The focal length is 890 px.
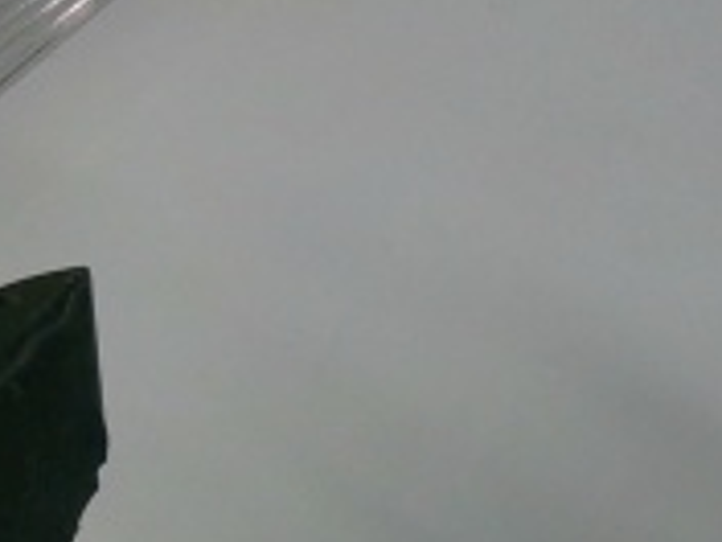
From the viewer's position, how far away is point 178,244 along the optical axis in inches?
9.71

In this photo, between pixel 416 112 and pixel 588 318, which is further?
pixel 416 112

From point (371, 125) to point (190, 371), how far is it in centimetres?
8.9

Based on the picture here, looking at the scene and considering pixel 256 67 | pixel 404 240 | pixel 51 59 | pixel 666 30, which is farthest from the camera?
pixel 51 59

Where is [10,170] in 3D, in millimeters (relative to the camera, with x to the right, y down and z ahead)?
(-109, -31, 278)

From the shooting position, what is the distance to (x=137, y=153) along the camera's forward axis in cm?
27.1

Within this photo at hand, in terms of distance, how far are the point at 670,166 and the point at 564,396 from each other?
72mm

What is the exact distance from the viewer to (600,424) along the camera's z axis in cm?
19.3

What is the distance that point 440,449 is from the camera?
0.197m

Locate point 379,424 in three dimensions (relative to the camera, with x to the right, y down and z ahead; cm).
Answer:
(0.4, 3.5, 20.3)

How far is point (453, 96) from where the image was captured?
0.851ft

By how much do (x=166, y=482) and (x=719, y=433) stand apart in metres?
0.122

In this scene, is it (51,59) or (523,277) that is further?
(51,59)

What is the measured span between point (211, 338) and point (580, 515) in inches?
3.90

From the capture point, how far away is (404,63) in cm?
27.2

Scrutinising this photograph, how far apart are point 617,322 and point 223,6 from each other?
0.178 metres

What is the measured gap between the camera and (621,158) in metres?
0.234

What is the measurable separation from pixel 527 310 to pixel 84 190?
137 mm

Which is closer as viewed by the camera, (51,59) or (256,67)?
(256,67)

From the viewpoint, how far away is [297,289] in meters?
0.230

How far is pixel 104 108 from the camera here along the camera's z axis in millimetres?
286

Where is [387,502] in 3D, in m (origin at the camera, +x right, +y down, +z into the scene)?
(0.006, 0.050, 0.192)

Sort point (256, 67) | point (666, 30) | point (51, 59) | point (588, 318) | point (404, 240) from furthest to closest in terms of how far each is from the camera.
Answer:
1. point (51, 59)
2. point (256, 67)
3. point (666, 30)
4. point (404, 240)
5. point (588, 318)
